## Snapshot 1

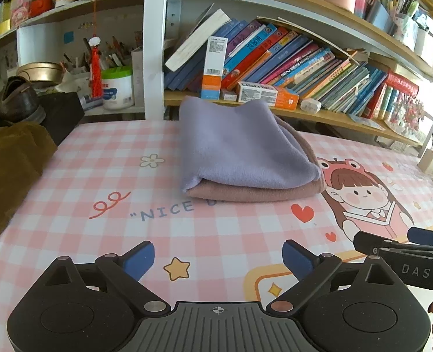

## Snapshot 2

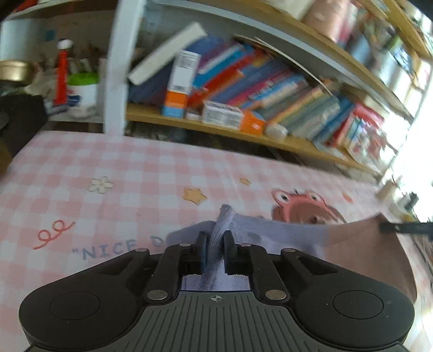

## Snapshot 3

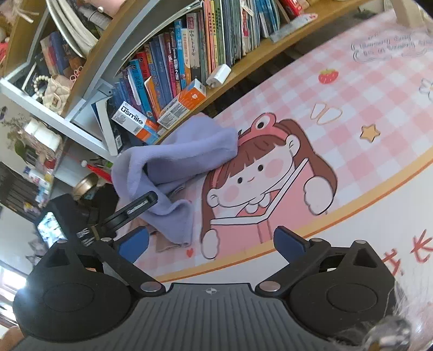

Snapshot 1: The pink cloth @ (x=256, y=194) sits 10.5 inches from the camera.
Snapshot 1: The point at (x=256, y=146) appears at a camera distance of 11.8 inches.
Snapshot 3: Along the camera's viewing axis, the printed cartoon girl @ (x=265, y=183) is 10.2 inches out.
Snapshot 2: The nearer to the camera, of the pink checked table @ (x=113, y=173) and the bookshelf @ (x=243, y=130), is the pink checked table.
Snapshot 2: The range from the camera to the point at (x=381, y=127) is 20.8 inches.
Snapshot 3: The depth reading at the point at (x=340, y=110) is 8.4 inches.
